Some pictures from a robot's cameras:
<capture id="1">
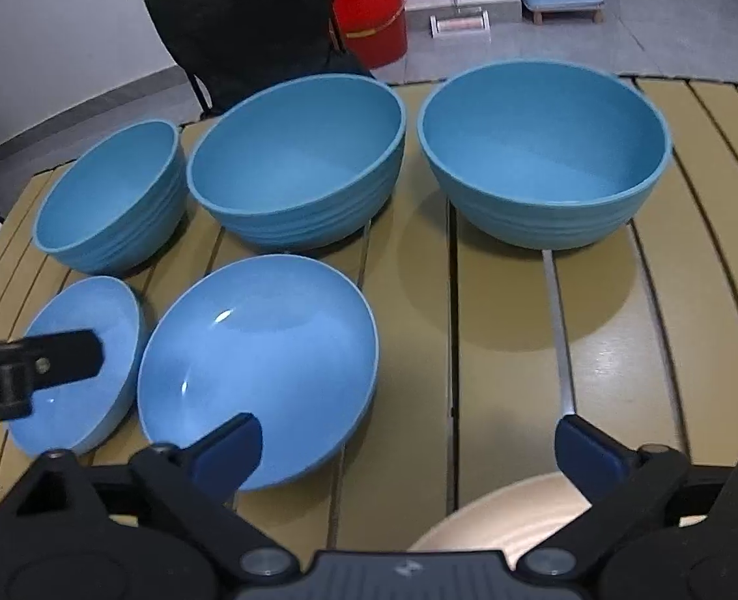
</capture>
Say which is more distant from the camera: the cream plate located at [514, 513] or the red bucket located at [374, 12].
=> red bucket
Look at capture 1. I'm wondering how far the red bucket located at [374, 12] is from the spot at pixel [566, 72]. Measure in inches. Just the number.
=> 47.7
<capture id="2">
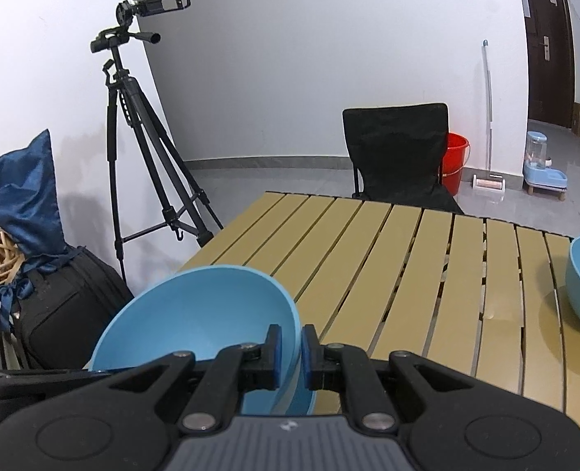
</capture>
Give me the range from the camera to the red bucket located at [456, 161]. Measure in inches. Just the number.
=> 52.3
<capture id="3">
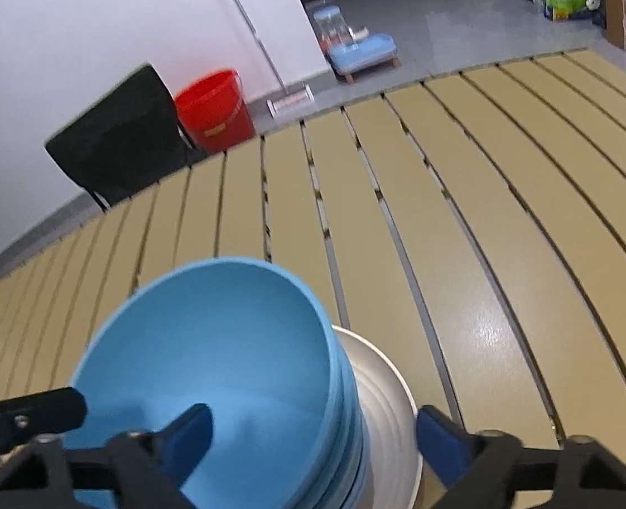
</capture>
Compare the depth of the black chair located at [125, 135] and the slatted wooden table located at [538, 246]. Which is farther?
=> black chair
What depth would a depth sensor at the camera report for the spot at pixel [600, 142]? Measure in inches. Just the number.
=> 13.4
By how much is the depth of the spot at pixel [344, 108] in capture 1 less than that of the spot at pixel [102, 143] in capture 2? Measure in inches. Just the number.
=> 18.3
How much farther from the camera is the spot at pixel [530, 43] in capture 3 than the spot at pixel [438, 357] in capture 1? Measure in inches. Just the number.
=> 52.6
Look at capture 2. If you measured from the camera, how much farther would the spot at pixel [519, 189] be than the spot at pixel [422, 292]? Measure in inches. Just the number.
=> 41.1
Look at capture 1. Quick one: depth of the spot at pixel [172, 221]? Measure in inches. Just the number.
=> 13.7
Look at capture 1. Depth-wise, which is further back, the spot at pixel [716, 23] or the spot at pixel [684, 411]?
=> spot at pixel [716, 23]
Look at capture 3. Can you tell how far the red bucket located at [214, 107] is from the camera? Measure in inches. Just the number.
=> 59.4
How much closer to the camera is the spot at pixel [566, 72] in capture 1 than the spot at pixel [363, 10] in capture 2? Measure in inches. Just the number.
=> 40.0
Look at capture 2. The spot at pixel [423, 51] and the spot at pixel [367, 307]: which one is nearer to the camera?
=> spot at pixel [367, 307]
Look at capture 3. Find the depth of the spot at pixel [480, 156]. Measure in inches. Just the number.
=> 15.1
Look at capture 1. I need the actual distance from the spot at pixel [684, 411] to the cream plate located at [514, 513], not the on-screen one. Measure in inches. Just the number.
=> 4.3
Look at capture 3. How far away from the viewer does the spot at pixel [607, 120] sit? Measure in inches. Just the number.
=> 14.1
